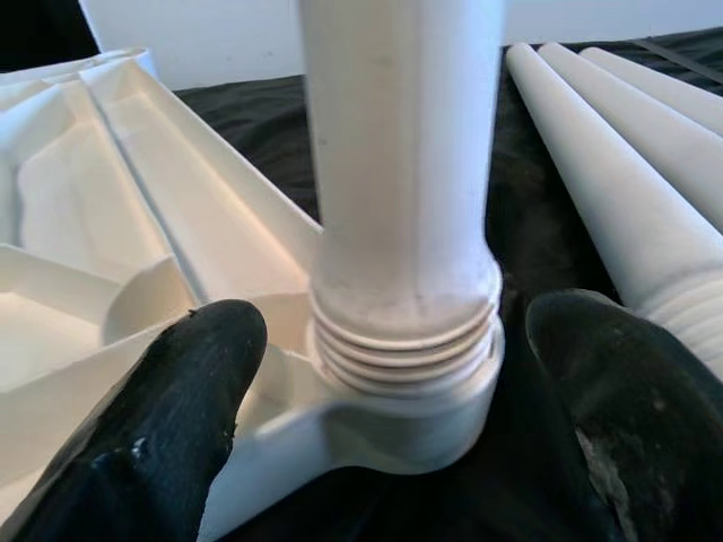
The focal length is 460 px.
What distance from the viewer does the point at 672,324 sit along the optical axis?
11.9 cm

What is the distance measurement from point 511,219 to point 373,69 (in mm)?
164

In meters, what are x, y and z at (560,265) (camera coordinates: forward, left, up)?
(0.186, -0.081, 0.000)

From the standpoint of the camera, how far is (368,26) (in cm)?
6.4

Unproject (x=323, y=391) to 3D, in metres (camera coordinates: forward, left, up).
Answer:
(0.107, 0.009, -0.029)

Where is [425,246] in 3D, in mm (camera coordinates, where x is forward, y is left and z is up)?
(84, -12, 3)

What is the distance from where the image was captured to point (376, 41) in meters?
0.065

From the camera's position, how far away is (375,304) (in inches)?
3.55

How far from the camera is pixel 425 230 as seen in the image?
82 mm

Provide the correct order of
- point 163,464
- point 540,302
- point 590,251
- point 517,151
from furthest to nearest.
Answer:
point 517,151 → point 590,251 → point 540,302 → point 163,464

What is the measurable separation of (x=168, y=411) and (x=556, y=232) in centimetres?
18.6

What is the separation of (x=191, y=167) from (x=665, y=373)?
9.63 inches

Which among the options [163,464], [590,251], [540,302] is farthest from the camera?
[590,251]

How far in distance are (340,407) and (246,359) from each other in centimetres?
3.0

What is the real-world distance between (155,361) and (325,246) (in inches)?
1.51

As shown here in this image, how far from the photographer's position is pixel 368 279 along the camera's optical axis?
0.089 m

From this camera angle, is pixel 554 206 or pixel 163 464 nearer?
pixel 163 464

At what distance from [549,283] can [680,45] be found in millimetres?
464

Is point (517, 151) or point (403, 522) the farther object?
point (517, 151)

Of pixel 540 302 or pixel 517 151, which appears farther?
pixel 517 151

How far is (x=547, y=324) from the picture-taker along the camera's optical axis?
9.1cm

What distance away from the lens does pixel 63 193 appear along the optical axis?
0.781ft

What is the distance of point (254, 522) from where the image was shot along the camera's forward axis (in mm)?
109
